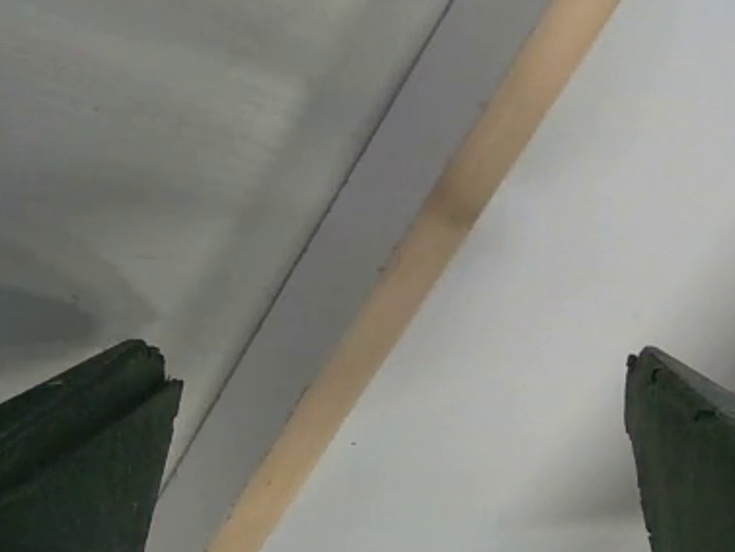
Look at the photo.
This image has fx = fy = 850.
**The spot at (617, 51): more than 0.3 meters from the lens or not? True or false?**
False

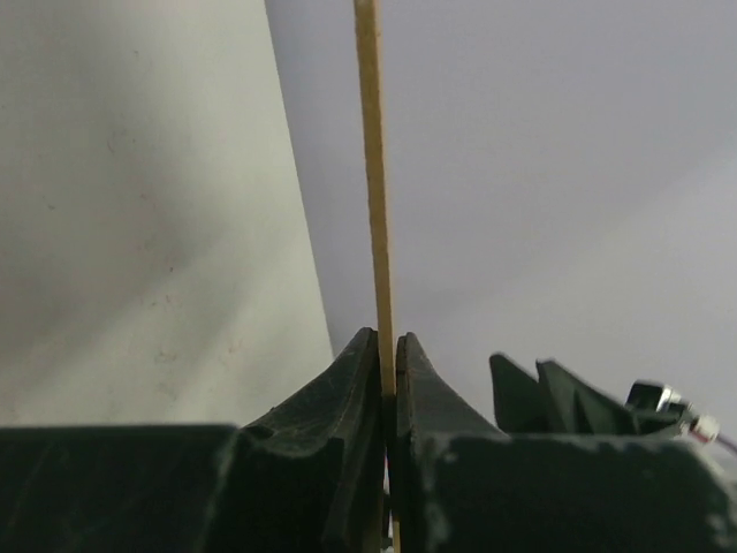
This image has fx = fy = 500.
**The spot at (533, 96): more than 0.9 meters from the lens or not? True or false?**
False

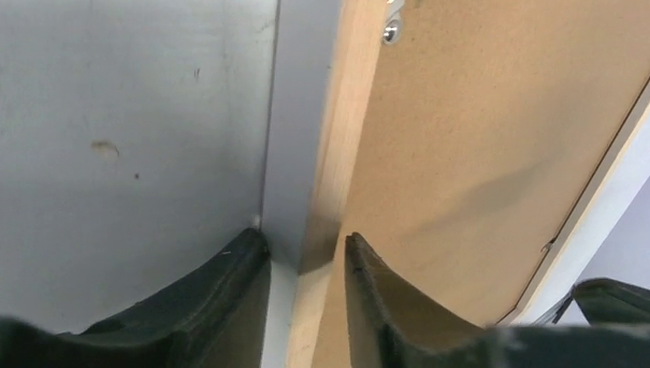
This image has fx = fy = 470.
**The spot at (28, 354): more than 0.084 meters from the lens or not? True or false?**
False

